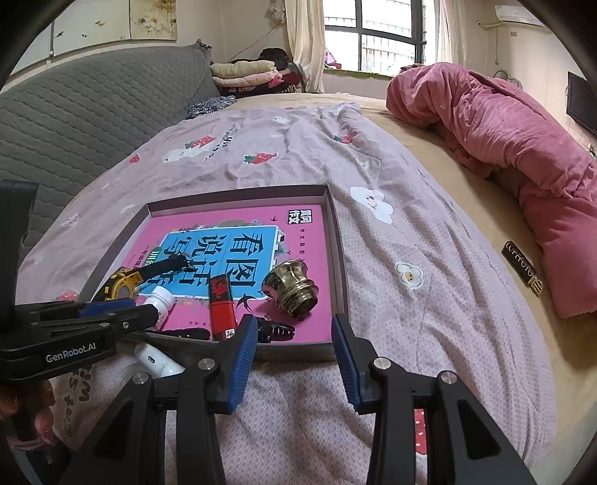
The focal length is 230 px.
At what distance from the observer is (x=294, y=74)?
1771 mm

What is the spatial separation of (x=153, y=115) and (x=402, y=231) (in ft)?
3.904

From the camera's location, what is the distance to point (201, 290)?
0.720ft

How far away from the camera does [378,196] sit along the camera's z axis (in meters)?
0.349

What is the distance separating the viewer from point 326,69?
1.941 metres

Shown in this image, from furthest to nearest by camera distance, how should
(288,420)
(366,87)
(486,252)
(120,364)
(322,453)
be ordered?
(366,87), (486,252), (120,364), (288,420), (322,453)

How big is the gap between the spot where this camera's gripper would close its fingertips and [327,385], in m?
0.067

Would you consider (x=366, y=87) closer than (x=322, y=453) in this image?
No

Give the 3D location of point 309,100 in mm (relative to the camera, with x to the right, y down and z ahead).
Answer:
(75, -925, 1084)

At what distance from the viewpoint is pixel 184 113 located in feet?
3.350

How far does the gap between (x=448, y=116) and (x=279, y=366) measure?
78.4 centimetres

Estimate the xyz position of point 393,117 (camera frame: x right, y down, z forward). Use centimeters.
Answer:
(42.7, -63.4, 80.2)

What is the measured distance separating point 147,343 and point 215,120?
34.20 inches

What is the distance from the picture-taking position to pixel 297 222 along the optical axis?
0.289 m

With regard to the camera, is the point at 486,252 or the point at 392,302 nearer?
the point at 392,302

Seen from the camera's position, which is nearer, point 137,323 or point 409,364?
point 137,323

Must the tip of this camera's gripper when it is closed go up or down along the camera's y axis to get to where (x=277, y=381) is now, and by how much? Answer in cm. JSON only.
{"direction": "down", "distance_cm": 5.8}

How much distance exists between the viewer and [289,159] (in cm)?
44.1

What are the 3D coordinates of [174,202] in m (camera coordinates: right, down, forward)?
(-0.194, -0.093, 0.321)

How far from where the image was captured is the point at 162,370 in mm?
141

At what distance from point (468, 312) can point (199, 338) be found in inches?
10.20

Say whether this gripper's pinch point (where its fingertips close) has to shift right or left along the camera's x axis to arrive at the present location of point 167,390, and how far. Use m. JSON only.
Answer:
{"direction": "left", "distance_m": 0.047}

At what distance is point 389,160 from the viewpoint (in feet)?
1.283

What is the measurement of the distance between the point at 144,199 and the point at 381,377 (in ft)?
1.632

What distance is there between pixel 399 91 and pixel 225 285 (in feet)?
3.167

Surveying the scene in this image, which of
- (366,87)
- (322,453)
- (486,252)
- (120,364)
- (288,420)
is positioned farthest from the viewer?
(366,87)

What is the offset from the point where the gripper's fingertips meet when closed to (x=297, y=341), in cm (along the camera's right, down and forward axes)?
(0.0, 2.8, 4.7)
